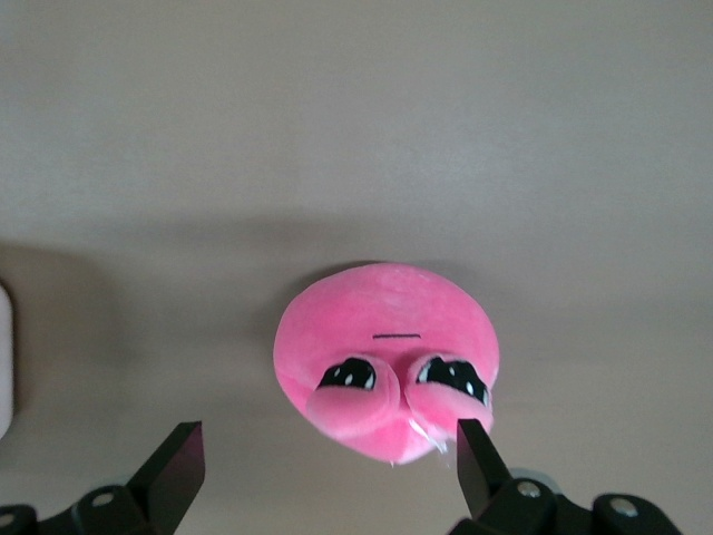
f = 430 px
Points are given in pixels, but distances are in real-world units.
The direct distance between point (x=359, y=29) and point (x=446, y=265) works out to 23 cm.
Going straight from point (x=309, y=275) to point (x=153, y=100) covers 22 cm.
distance from point (x=52, y=470) to the toy near (x=383, y=362) is roughly 42 cm
In this image, the depth of the toy near (x=383, y=362) is roughly 29 cm.
Of point (x=401, y=282) and point (x=446, y=265), the more remote from the camera is point (x=446, y=265).
From point (x=401, y=282) to point (x=126, y=222) it is 28 cm.
Relative to the camera, point (x=126, y=222) sits at a depth of 42 cm.
Point (x=52, y=470) sits 47 cm from the camera.
